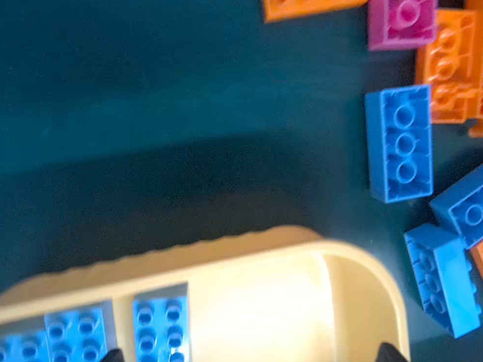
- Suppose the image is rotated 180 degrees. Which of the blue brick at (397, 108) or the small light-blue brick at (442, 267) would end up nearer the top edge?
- The small light-blue brick
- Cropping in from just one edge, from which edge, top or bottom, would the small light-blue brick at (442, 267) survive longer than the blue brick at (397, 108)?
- Top
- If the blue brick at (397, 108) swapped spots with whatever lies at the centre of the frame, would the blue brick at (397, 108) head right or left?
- Left
